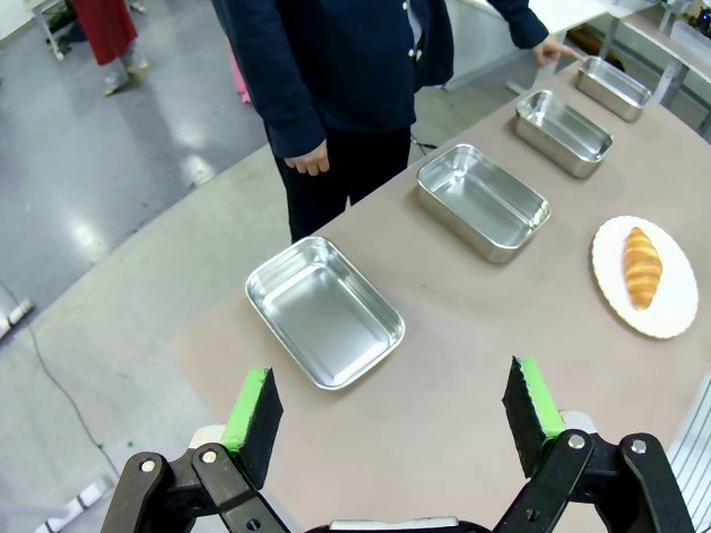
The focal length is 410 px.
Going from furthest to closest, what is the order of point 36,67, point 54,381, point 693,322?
point 36,67, point 54,381, point 693,322

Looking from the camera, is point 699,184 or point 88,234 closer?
point 699,184

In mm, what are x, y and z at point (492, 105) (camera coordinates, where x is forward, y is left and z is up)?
(2095, -766, 905)

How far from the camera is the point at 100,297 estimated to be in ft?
5.120

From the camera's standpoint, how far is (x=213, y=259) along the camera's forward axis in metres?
1.650

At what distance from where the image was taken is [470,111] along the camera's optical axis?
2070 mm

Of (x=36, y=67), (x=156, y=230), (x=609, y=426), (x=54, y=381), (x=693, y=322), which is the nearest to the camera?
(x=609, y=426)

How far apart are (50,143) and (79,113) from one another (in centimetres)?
31.0

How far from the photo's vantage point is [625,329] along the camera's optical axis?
50.7 centimetres

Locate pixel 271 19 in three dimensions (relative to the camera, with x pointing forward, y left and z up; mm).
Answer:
(493, 117, 345)

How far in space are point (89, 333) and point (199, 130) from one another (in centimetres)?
122.4

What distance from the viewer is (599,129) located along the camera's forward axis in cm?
65.7

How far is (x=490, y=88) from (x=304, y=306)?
85.02 inches

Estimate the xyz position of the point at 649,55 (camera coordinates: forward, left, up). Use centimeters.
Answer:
(248.1, -247.5, 178.8)

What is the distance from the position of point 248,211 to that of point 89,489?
134.1 centimetres

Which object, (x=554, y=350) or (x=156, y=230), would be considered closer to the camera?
(x=554, y=350)

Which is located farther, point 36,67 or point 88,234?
point 36,67

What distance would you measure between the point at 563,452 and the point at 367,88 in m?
0.684

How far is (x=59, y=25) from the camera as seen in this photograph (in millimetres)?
3106

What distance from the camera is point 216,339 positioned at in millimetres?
511

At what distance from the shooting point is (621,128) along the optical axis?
2.423ft

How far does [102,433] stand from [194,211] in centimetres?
105.1

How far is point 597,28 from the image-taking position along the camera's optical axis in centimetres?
266.6
